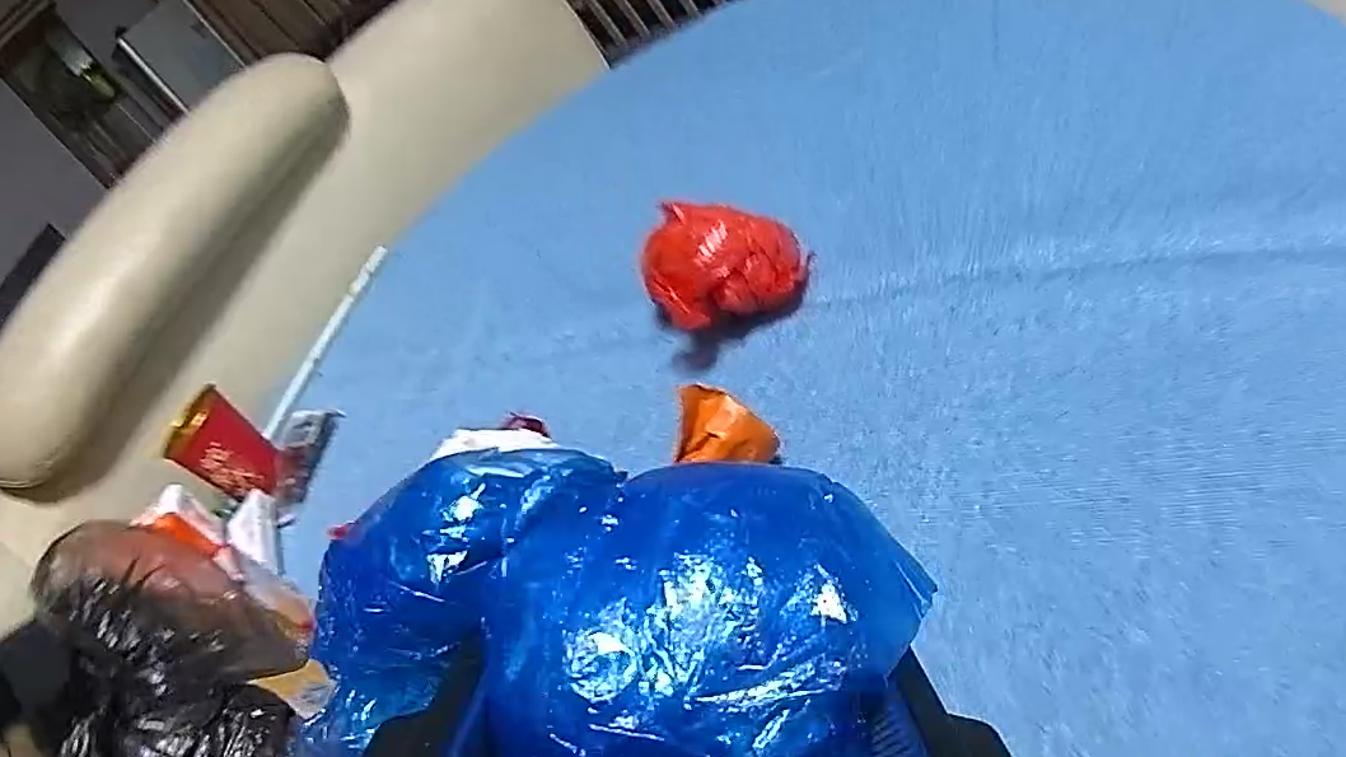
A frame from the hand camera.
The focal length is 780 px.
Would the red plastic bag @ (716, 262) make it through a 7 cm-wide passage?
Yes.
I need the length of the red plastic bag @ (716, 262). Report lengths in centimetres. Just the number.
7.1
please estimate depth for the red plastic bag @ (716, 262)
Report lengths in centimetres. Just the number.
31.0
